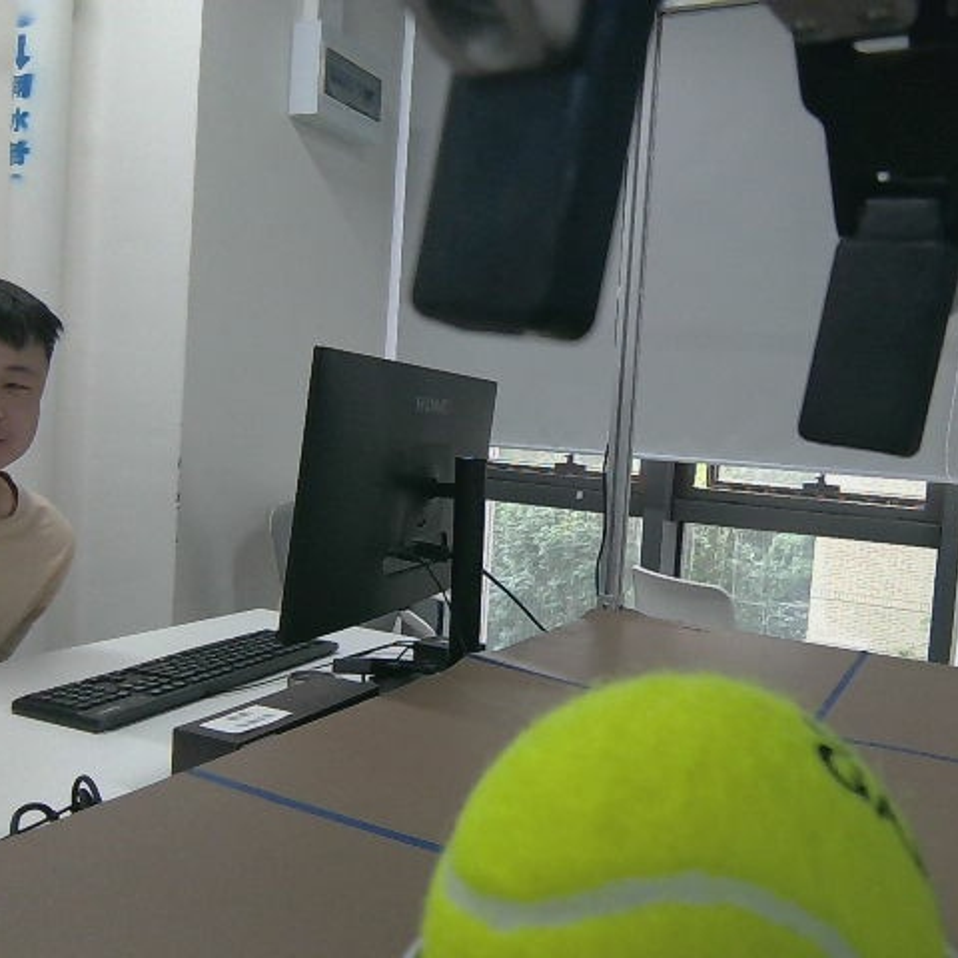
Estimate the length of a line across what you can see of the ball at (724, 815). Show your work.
Actual span ≈ 7.1 cm
Opposite edges: (460, 815), (899, 815)
Span in the image = 899 - 460 = 439 px
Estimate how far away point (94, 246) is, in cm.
222.6
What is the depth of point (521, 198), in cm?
10.2
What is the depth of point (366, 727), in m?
0.833
